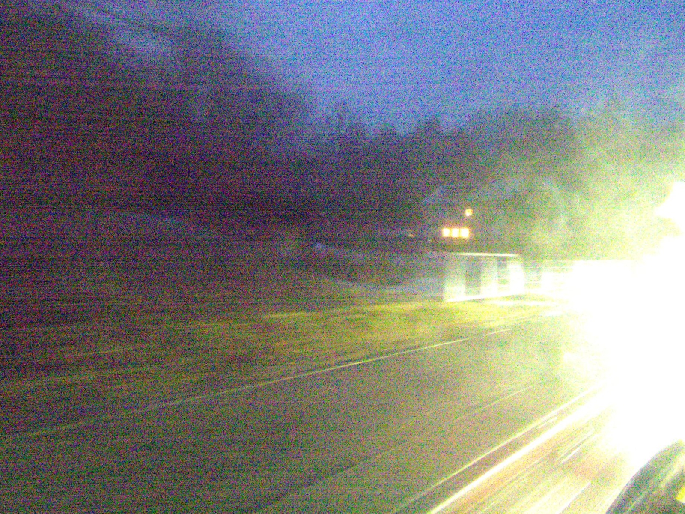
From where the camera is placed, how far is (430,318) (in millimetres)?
7303

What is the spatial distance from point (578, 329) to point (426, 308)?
102 inches

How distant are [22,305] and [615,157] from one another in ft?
275

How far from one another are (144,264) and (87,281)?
66.2 inches

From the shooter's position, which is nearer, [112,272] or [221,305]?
[221,305]

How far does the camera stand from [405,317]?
23.3 feet

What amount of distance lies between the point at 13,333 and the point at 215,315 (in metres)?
2.33

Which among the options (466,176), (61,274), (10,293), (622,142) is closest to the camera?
(10,293)

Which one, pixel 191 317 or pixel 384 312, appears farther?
pixel 384 312

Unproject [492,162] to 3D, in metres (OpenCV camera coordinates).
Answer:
(10.74, -6.55, 31.17)

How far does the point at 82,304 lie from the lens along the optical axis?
4620 millimetres

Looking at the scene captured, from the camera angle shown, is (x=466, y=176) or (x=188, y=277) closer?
(x=188, y=277)

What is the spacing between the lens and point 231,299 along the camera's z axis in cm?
706

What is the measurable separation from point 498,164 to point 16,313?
29798 millimetres

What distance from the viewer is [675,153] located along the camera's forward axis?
2783 inches

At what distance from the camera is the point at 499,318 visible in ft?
28.1

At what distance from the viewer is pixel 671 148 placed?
70986 mm

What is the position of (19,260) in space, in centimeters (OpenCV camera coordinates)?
(-448, 5, 565)

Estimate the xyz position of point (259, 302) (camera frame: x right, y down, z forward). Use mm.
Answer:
(-1418, 744, 7159)

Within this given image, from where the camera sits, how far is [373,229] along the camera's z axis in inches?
1390

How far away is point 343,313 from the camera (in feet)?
21.8

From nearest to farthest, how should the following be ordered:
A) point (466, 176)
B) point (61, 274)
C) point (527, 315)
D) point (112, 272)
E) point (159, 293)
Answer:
1. point (61, 274)
2. point (159, 293)
3. point (112, 272)
4. point (527, 315)
5. point (466, 176)

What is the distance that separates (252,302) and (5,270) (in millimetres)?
3593
